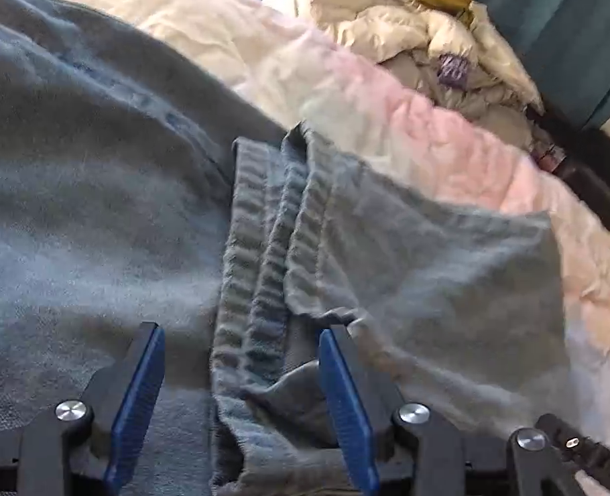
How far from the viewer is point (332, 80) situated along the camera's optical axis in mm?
400

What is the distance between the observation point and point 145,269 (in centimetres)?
16.9

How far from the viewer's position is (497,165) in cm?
52.8

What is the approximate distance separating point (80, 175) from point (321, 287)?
0.405ft

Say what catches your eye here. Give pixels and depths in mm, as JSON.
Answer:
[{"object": "leg hems", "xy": [261, 281], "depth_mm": 176}]

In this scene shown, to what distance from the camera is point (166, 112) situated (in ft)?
0.703

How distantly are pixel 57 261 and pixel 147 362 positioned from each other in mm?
77

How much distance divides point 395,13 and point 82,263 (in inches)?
40.62

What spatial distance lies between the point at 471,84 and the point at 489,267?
0.875m

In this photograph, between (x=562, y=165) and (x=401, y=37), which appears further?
(x=562, y=165)

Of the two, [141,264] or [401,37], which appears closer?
[141,264]

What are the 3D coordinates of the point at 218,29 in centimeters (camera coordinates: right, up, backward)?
(-7.5, 20.2, -33.6)

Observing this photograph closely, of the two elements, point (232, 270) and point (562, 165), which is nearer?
point (232, 270)

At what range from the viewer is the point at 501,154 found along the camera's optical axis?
0.557 metres

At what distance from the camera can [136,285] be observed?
0.158 m

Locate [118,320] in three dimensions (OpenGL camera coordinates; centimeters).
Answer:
(-6.6, -2.7, -13.6)

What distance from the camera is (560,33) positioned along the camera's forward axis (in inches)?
50.17

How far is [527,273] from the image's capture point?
0.935 ft
